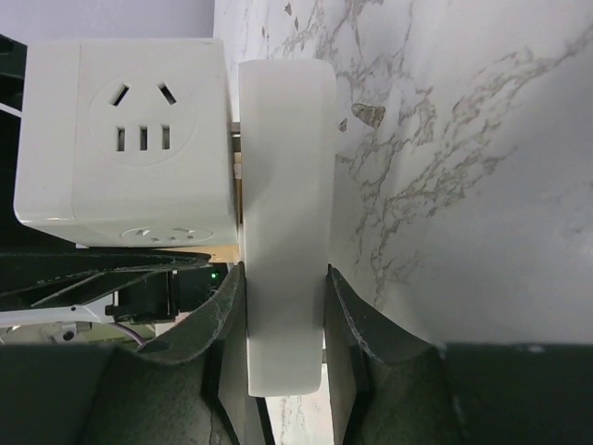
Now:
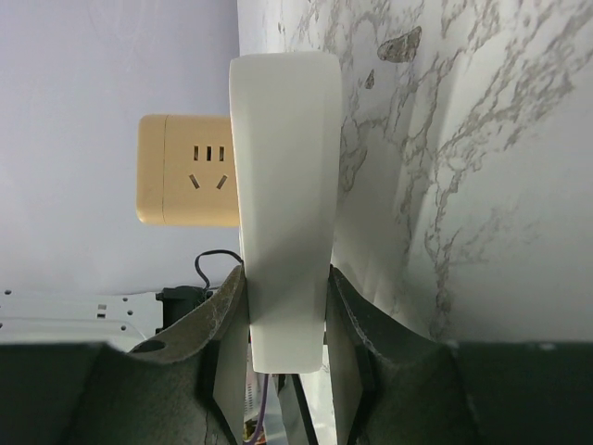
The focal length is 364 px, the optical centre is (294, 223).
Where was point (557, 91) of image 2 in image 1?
[457, 194]
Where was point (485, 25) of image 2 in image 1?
[425, 133]
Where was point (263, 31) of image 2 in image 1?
[244, 24]
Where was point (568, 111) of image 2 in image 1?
[461, 209]
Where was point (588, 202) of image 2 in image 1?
[464, 264]
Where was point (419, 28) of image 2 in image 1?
[383, 108]
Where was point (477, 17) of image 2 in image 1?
[421, 124]
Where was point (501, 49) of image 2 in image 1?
[432, 153]
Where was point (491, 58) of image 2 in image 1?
[426, 156]
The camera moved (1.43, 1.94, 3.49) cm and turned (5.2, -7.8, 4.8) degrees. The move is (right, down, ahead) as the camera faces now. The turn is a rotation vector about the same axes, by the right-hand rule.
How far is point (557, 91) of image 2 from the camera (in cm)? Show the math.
In image 1: (457, 194)
Lens distortion: small
With the camera's turn undone = (457, 194) rotated by (-5.2, 7.8, -4.8) degrees = (518, 210)
Parallax in y = 210 − 91 = 119 px
Pixels from centre = 210 − 223 = -13 px
Depth = (focal length × move down − pixels from centre × move ahead) / parallax = (364 × 1.94 − (-13) × 3.49) / 119 = (706.16 − (-45.37)) / 119 = 751.53 / 119 = 6.3 cm
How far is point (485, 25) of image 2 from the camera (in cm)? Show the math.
In image 1: (425, 133)
Lens distortion: small
With the camera's turn undone = (425, 133) rotated by (-5.2, 7.8, -4.8) degrees = (474, 150)
Parallax in y = 150 − 25 = 125 px
Pixels from centre = 150 − 223 = -73 px
Depth = (focal length × move down − pixels from centre × move ahead) / parallax = (364 × 1.94 − (-73) × 3.49) / 125 = (706.16 − (-254.77)) / 125 = 960.93 / 125 = 7.7 cm
